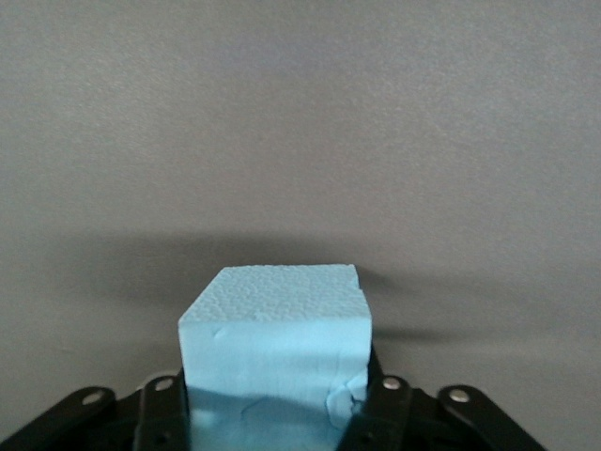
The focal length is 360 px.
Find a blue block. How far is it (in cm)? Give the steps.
Location: (276, 337)
Edge pixels: (182, 357), (368, 357)
Size in pixels = 368 − 182 = 186 px
Actual size ≈ 5.4 cm
Depth = focal length × actual size ÷ size in pixels = 360 × 5.4 ÷ 186 = 10.5 cm
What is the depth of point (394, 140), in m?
0.15
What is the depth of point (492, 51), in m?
0.14
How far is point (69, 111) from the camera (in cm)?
16.4
